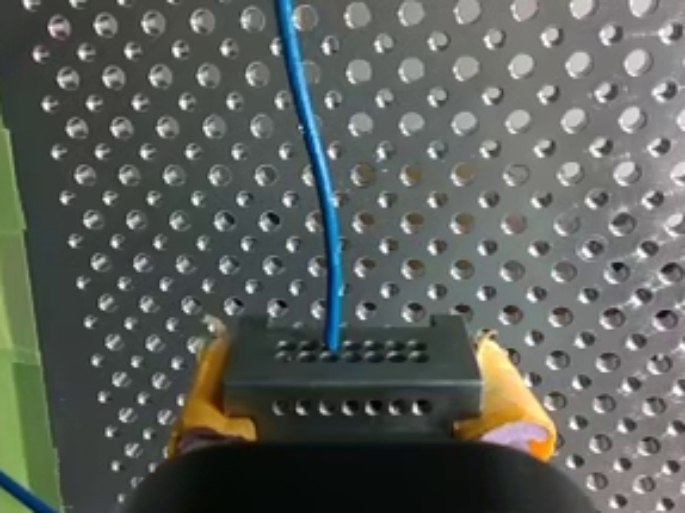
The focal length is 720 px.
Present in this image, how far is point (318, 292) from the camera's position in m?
0.311

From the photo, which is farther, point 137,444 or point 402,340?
point 137,444

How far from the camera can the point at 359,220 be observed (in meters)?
0.300

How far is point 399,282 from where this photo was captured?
0.995 ft

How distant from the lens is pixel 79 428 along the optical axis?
359 millimetres

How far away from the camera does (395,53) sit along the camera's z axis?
27.1cm

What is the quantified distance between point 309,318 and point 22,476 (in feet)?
0.614

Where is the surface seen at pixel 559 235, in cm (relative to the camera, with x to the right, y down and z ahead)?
(8.6, -0.8, 28.5)

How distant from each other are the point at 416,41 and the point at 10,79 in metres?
0.168

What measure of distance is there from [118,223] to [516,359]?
0.183 m

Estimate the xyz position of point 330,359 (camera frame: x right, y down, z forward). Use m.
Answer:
(-0.002, 0.017, 0.119)

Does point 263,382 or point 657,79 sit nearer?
point 263,382

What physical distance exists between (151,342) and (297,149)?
11.9cm

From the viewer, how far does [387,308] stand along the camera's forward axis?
0.309m

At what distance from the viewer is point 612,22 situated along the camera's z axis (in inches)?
10.06

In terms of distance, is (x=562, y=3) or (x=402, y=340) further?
(x=562, y=3)

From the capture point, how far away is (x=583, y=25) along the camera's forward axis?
257 mm
